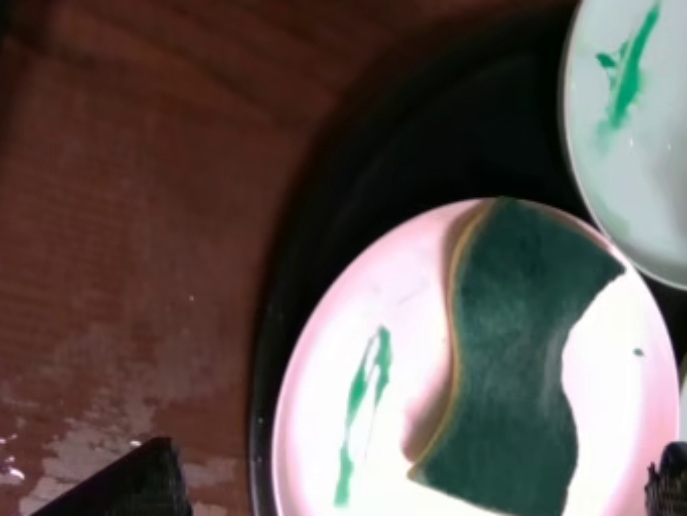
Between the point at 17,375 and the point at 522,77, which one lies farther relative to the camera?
the point at 522,77

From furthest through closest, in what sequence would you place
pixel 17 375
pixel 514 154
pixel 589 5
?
pixel 514 154 > pixel 589 5 > pixel 17 375

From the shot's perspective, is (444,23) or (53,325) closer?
(53,325)

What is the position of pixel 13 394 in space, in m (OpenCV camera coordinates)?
(-0.108, 0.045, 0.230)

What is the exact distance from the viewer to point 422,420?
264mm

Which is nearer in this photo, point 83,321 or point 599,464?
point 83,321

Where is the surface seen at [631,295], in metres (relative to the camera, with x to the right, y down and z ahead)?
(0.129, 0.017, 0.280)

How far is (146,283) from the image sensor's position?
0.24 metres

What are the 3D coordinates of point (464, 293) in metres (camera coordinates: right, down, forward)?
(0.046, 0.013, 0.244)

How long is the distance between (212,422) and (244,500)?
0.03 m

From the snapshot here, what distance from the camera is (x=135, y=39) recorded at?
0.794 feet

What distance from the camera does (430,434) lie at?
26.5cm

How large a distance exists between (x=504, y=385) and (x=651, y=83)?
0.16 meters

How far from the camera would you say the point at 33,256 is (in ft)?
0.76

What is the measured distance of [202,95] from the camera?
0.25 meters

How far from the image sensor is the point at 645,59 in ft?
0.92

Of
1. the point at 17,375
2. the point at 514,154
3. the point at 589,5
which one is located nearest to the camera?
the point at 17,375

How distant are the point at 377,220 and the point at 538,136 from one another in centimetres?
8.7

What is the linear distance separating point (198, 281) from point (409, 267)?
0.261ft

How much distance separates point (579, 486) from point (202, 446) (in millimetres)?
166

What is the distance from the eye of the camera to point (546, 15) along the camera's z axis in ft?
0.92

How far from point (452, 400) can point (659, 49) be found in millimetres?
183

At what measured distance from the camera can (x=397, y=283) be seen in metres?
0.26
